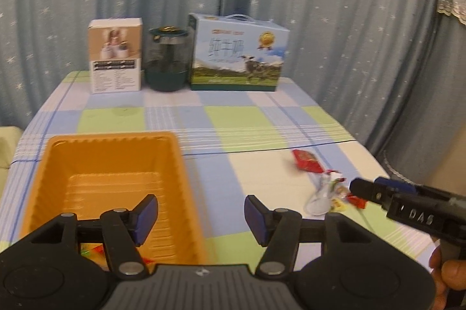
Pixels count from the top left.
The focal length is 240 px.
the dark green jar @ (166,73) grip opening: 110 mm
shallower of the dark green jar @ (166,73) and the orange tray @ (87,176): the orange tray
